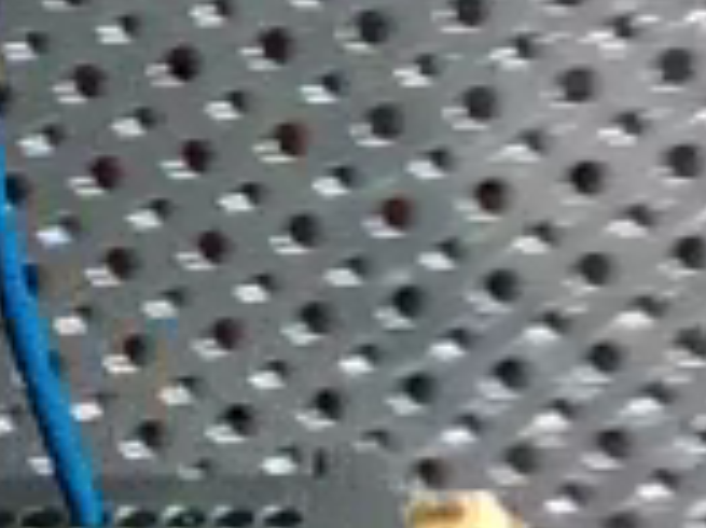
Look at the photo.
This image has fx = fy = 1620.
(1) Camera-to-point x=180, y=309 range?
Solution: Approximately 342mm.
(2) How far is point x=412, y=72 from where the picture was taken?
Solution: Approximately 335mm.
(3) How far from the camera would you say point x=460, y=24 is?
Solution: Approximately 335mm.
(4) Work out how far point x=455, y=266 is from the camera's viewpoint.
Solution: Approximately 343mm.
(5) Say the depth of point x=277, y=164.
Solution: Approximately 335mm.
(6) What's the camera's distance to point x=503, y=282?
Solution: Approximately 349mm.
